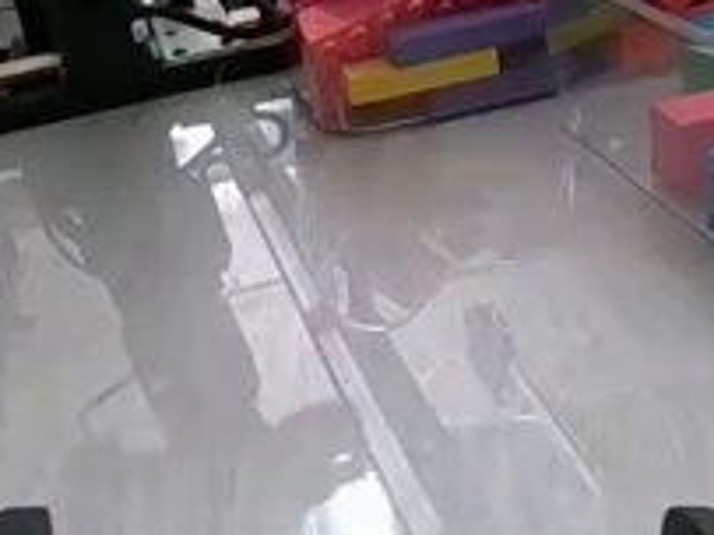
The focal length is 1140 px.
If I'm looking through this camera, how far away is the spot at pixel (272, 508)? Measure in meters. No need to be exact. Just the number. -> 0.33
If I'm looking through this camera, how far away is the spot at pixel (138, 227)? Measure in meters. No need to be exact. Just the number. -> 0.53
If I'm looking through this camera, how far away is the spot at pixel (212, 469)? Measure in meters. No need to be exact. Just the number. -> 0.35
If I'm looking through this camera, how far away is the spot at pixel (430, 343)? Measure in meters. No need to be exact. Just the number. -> 0.40
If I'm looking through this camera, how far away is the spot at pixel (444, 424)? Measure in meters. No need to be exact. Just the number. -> 0.36
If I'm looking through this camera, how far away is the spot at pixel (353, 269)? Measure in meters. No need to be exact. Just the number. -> 0.46
